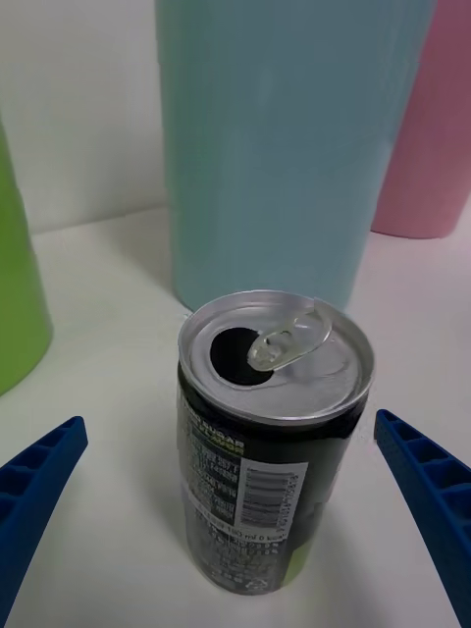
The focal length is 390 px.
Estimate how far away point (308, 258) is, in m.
0.239
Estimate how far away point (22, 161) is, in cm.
35.2
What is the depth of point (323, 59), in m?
0.174
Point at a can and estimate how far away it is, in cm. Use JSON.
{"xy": [257, 469], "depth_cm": 9.4}
